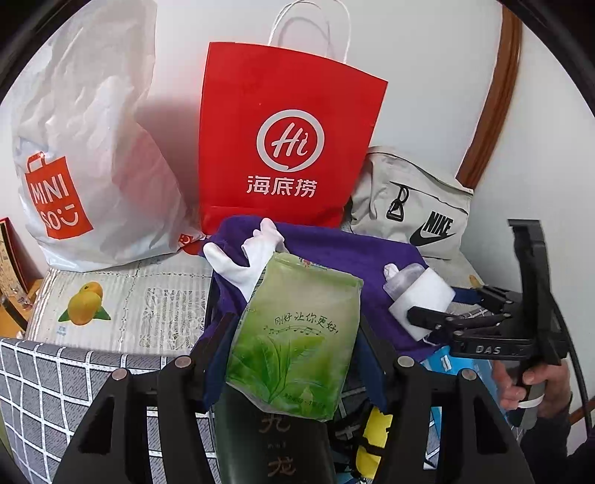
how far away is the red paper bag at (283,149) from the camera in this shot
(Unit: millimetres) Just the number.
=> 262
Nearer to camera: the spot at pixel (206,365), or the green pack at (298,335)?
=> spot at pixel (206,365)
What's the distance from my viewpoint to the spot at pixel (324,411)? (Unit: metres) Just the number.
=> 0.085
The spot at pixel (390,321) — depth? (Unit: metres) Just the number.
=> 0.281
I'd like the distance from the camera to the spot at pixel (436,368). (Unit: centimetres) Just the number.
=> 20.8
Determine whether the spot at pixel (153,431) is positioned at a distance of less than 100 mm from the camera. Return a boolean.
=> False
